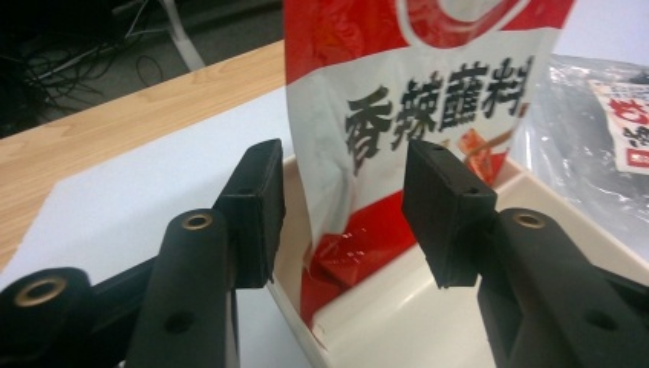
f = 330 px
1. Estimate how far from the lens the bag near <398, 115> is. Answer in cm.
11.5 cm.
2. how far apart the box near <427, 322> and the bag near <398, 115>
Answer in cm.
11.9 cm.
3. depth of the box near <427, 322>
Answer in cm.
17.6 cm.
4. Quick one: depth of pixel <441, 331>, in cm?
17.4 cm.
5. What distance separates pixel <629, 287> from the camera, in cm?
6.4 cm.
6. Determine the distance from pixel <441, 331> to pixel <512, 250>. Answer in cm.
12.7 cm.
